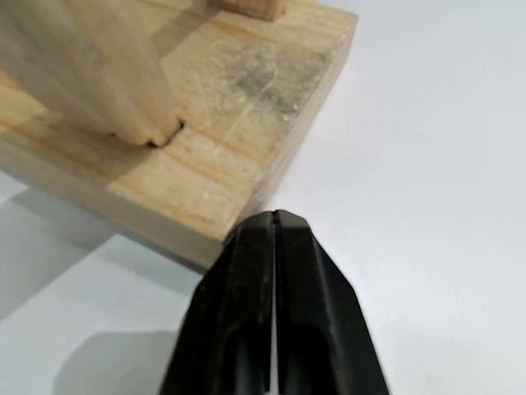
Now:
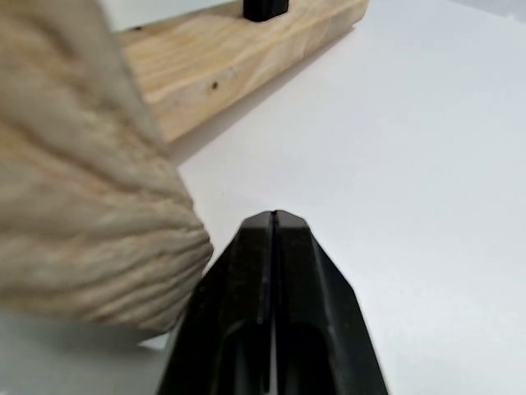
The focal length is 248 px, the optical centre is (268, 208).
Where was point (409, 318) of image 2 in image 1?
[370, 207]
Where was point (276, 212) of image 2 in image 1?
on the gripper
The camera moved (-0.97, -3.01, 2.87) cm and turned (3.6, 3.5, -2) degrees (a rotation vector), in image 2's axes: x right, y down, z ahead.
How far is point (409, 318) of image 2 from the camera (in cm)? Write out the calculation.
Same point in image 1: (370, 207)
Lens distortion: small
Without the rotation = (370, 207) rotated by (-3.6, -3.5, 2) degrees = (353, 226)
Disparity in y = 226 - 318 = -92 px
Pixels from centre = 226 - 208 = 18 px
Depth = (focal length * move down - pixels from centre * move ahead) / disparity = (248 * (-3.01) - 18 * 2.87) / (-92) = (-746.48 - 51.66) / (-92) = -798.14 / (-92) = 8.7 cm
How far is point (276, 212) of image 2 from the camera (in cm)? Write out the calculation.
Same point in image 1: it moves with the camera, so can't triangulate
Estimated depth ≈ 9.0 cm
